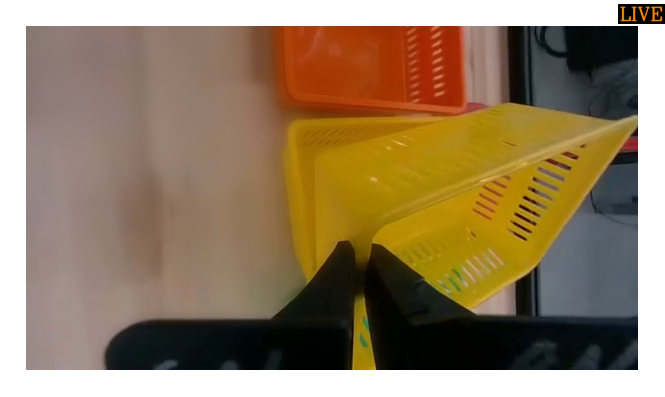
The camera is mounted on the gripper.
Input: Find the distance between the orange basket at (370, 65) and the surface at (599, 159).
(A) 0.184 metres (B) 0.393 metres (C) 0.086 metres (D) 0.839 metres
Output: A
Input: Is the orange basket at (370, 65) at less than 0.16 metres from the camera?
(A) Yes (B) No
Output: B
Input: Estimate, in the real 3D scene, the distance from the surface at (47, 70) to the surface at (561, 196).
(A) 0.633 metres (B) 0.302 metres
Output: B
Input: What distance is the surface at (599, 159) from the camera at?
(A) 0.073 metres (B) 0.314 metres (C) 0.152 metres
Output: C
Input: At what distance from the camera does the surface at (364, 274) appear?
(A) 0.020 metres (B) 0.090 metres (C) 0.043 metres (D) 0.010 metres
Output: B
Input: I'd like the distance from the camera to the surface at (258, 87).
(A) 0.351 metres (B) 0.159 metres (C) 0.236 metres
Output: C
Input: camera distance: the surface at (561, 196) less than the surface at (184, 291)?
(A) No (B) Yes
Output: B
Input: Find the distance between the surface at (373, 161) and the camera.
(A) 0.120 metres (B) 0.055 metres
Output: A
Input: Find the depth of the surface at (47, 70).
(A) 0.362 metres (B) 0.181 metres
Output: B
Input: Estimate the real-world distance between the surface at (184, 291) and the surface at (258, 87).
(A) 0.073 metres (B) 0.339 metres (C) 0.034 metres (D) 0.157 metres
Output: D
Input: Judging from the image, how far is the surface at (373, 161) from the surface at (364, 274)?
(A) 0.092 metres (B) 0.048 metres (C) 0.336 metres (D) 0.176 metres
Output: B
